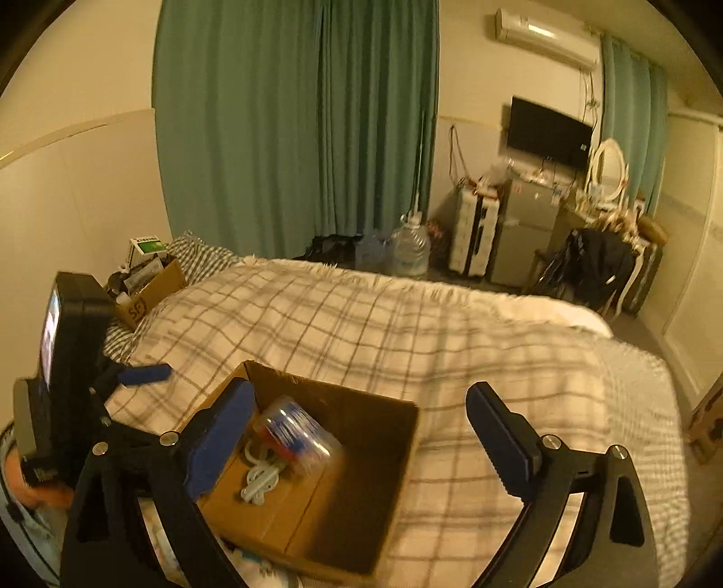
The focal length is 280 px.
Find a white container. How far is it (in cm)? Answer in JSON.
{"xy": [410, 241], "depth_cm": 165.5}
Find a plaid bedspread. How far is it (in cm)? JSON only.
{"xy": [420, 342], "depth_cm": 44.1}
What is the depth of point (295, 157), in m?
1.703
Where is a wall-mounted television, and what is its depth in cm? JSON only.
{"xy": [543, 131], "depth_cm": 145.6}
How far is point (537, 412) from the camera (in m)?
0.277
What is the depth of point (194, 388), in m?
0.330
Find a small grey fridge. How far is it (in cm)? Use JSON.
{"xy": [528, 213], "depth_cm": 156.7}
